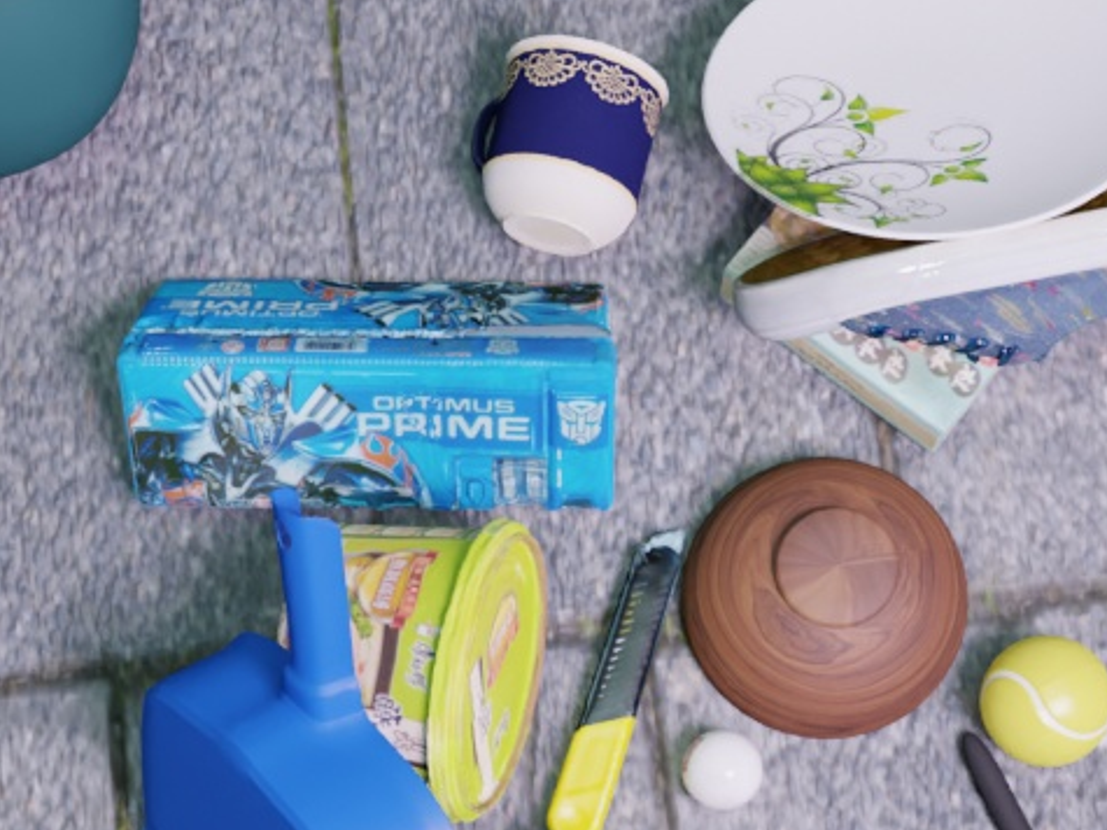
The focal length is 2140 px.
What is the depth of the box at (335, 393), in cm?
110.3
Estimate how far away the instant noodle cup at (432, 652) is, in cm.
102.3
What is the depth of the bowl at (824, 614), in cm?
106.6
